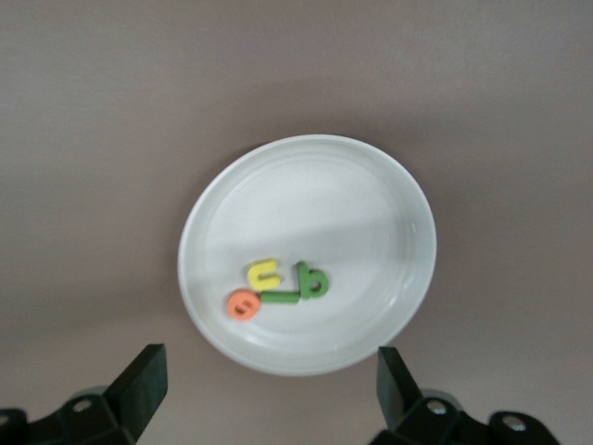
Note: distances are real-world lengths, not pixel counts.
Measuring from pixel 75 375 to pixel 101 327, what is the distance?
0.052 metres

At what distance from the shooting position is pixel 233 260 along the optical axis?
28.2 cm

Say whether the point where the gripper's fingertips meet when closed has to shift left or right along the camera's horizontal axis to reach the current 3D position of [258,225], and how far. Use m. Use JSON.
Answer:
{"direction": "left", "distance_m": 0.021}

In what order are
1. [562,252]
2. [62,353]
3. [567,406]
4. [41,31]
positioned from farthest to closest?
[567,406] > [562,252] > [62,353] > [41,31]

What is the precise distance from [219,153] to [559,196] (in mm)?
293

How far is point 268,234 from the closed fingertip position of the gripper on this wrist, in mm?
128

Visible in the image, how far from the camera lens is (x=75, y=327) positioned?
285 millimetres

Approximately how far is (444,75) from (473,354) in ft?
0.870

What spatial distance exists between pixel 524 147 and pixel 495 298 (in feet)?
0.462

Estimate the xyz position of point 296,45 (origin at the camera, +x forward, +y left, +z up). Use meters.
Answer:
(0.244, 0.001, 0.122)

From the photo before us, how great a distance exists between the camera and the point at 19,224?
255 millimetres

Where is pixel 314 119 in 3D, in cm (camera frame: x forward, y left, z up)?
(26.2, -1.1, 7.6)

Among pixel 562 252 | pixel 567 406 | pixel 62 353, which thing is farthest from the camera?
pixel 567 406

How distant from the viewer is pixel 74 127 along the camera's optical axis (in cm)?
24.0

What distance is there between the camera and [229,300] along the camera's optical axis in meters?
0.285

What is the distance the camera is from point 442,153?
28.4 centimetres

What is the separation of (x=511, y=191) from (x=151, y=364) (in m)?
0.303

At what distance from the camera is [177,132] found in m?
0.251

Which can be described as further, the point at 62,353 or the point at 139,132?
the point at 62,353

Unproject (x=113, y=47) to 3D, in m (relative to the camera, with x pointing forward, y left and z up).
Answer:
(0.229, 0.120, 0.114)

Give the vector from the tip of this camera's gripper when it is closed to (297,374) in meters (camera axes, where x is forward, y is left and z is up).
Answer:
(0.140, -0.010, -0.068)

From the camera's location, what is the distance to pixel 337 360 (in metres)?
0.312

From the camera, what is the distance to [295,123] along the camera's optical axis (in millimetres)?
260

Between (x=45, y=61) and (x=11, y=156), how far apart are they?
0.223ft

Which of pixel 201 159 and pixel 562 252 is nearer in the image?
pixel 201 159

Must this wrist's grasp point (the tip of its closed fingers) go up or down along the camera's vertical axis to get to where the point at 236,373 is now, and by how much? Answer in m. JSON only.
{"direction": "down", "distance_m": 0.075}

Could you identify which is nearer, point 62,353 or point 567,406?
point 62,353
